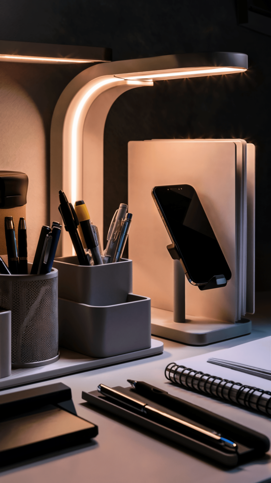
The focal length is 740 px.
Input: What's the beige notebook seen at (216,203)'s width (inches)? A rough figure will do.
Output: Close to 6 inches.
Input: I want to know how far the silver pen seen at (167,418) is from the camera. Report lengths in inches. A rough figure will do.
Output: Looks like 25 inches.
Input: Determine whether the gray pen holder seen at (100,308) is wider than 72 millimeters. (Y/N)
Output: Y
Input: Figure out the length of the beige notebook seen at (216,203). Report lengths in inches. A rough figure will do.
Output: 9 inches, roughly.
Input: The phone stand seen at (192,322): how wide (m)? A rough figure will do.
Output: It's about 0.13 meters across.
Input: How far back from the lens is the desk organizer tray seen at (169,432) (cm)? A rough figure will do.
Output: I'd say 63 centimeters.
